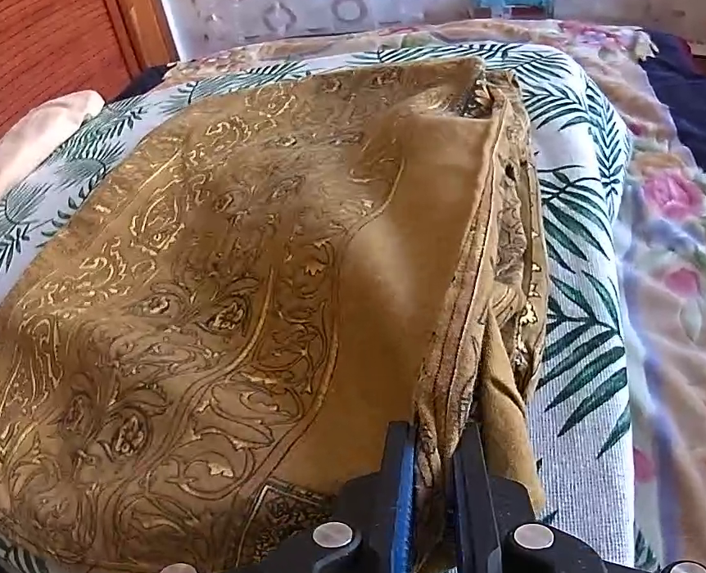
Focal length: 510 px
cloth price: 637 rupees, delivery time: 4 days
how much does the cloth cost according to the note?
the cloth costs 637 rupees.
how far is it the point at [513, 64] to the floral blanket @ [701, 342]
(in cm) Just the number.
34.3
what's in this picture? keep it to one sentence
a black gripper is holding the edge of a folded golden-brown patterned cloth that's lying on a white surface with green leaf prints.
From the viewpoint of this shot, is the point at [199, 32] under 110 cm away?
nope
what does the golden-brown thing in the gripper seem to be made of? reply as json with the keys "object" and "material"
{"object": "golden-brown patterned cloth", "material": "fabric"}
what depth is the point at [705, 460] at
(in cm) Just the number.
35.0
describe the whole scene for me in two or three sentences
a folded golden-brown cloth with swirly, shiny gold designs lies on a white cover printed with green palm-like leaves, and a black gripper has hold of its edge. around it there's a pale blanket with pink flowers. at the back there's a light patterned wall and some reddish-brown wood on the left.
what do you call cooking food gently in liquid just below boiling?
simmering
